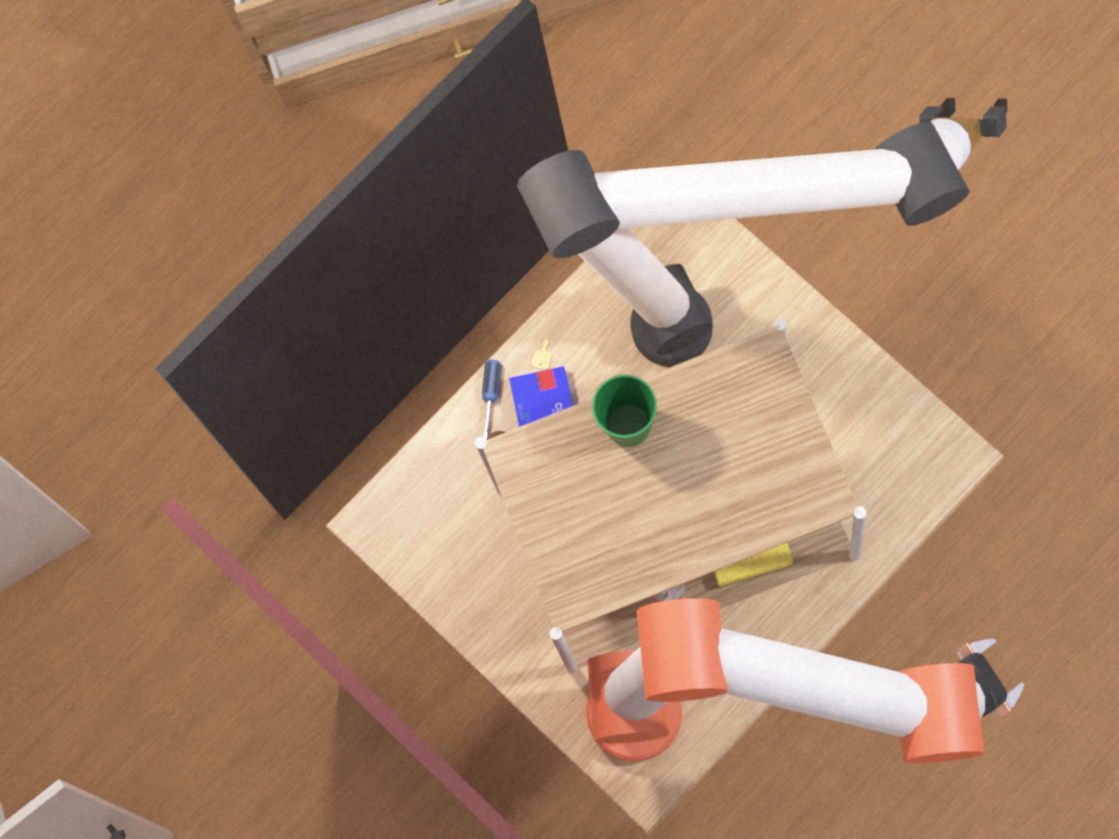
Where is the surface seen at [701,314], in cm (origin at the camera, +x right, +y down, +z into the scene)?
(19.1, -14.1, 393.1)

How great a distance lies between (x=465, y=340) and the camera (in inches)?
195.28

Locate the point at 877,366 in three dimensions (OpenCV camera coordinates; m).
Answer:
(0.437, -0.073, 4.024)

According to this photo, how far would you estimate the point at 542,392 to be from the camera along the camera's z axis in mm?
4022

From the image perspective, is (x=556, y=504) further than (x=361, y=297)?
No

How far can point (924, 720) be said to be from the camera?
3.477 metres

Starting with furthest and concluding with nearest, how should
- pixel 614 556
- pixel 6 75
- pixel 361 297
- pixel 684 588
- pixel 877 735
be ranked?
pixel 6 75 → pixel 877 735 → pixel 361 297 → pixel 684 588 → pixel 614 556

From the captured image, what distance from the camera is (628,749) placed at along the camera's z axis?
12.774ft

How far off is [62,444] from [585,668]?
4.511 ft

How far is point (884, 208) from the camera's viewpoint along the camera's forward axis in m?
4.959

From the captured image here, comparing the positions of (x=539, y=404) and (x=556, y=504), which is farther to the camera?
(x=539, y=404)

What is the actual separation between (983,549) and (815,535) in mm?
914

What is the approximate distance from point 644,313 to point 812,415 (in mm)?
274

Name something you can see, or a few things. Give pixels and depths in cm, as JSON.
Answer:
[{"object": "key", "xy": [542, 357], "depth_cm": 406.0}, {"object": "cup", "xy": [625, 409], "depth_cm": 373.1}]

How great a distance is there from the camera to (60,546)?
4.880m

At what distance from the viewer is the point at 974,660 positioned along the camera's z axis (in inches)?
143.85

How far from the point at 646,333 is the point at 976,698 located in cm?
73.9

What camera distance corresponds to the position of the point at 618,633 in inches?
155.86
